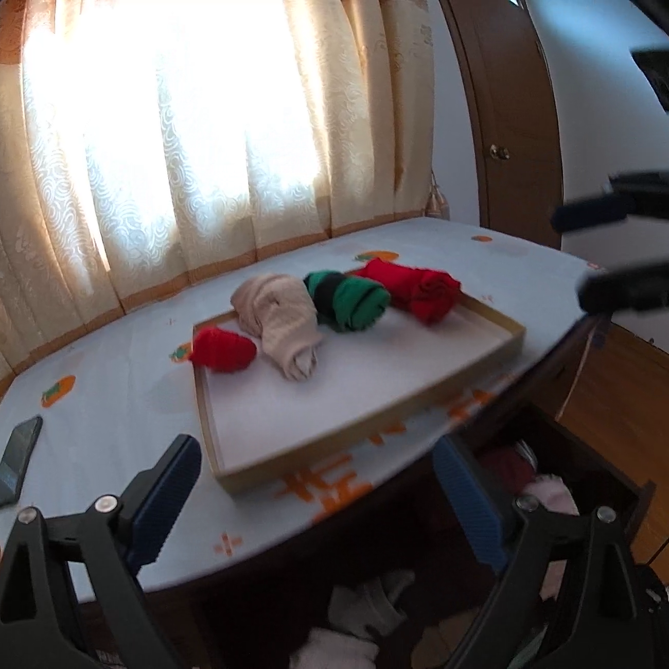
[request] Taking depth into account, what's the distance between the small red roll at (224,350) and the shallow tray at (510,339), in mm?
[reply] 263 millimetres
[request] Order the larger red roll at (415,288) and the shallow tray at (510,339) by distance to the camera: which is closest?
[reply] the shallow tray
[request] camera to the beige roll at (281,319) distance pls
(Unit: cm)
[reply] 29.7 centimetres
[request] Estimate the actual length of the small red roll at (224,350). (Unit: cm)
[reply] 6.3 centimetres
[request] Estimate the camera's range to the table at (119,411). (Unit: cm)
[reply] 29.1 centimetres
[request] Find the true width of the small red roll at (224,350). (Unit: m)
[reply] 0.042 metres
